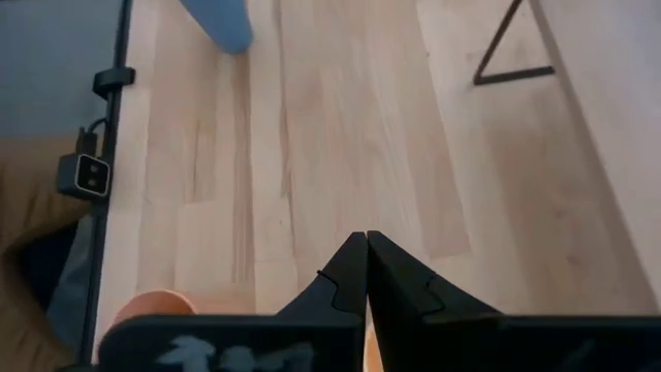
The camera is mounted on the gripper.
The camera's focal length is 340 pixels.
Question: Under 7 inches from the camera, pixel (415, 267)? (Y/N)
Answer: Y

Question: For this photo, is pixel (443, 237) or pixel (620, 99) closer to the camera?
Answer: pixel (620, 99)

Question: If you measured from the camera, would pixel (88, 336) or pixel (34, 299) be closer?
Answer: pixel (88, 336)

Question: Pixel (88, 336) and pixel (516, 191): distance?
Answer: 19.7 inches

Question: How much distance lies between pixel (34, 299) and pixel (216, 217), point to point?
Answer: 23.4 inches

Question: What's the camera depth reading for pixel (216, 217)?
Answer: 15.5 inches

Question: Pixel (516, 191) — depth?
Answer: 14.4 inches

